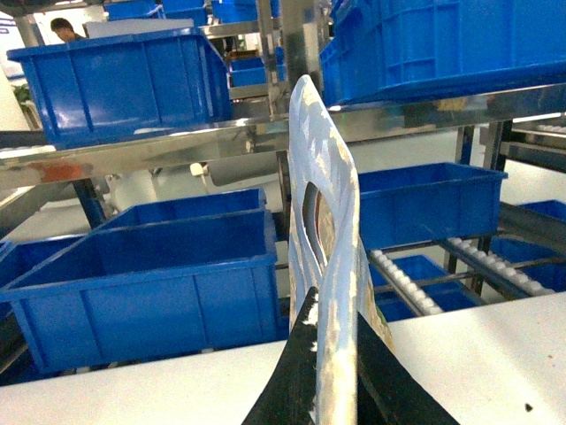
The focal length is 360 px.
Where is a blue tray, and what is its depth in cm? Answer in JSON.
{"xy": [146, 291], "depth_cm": 59.4}
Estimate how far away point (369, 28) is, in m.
0.467
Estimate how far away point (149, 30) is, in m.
0.663
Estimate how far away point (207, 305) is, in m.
0.614
